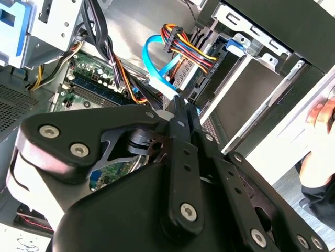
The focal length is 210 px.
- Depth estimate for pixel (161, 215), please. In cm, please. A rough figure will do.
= 6
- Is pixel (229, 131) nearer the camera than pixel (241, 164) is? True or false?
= False.
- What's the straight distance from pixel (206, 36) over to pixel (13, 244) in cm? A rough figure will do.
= 41
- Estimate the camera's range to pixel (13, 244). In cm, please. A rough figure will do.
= 32
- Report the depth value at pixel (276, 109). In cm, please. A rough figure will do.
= 21
